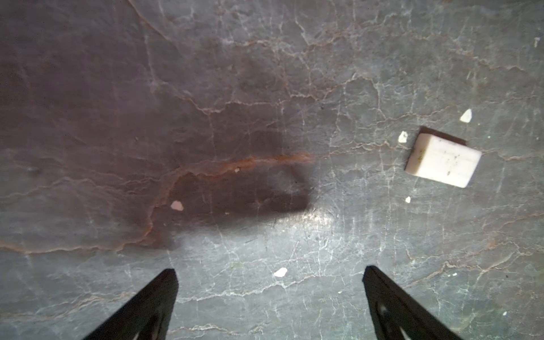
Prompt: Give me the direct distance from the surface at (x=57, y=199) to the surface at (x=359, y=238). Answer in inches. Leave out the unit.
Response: 7.0

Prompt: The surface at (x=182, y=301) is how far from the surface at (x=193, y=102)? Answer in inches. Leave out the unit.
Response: 4.5

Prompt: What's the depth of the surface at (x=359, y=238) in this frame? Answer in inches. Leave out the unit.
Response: 5.4

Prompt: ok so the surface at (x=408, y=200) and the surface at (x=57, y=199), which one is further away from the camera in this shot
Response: surface at (x=408, y=200)

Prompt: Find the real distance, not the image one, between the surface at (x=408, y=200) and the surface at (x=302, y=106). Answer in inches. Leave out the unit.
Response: 4.0

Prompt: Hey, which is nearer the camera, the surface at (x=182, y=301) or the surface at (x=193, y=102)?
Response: surface at (x=193, y=102)

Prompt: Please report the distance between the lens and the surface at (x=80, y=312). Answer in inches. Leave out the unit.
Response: 4.4

